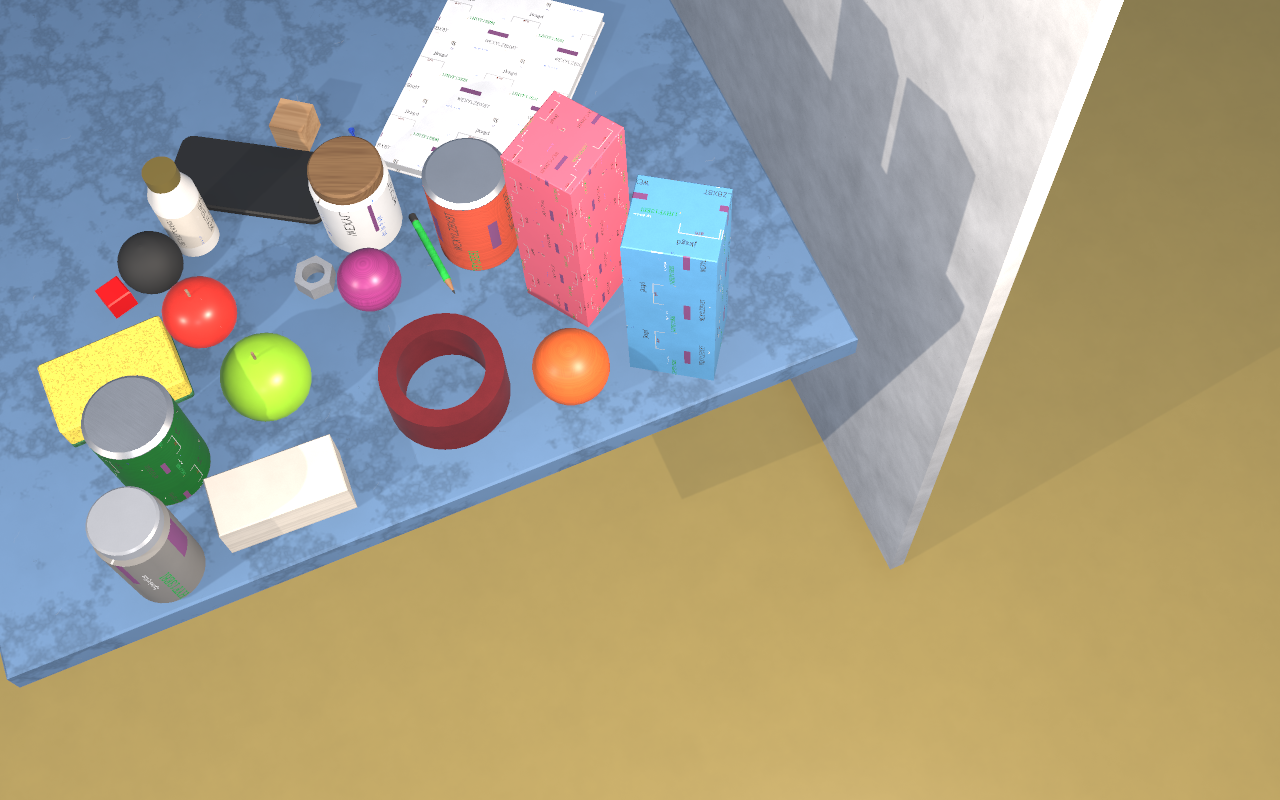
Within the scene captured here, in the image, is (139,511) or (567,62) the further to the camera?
(567,62)

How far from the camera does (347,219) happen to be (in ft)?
4.303

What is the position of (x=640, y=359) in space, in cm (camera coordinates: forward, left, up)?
(129.6, 0.0, 3.5)

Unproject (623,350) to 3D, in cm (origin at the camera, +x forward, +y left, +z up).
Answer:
(132.1, 1.5, 4.4)

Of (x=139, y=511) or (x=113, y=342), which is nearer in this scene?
(x=139, y=511)

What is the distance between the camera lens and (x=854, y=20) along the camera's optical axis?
1.394 metres

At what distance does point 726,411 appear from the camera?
2122 mm

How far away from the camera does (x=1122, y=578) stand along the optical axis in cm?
199.9

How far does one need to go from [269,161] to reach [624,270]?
438 mm

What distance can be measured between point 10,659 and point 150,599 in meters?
0.123

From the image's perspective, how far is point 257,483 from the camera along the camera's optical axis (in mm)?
1232

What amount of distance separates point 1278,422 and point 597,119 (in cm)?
133.3

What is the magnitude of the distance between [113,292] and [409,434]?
1.006 feet

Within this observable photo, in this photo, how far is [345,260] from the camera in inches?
51.64

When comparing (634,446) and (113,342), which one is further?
(634,446)

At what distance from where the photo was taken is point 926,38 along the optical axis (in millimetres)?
1256

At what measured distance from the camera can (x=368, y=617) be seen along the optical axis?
6.591 ft
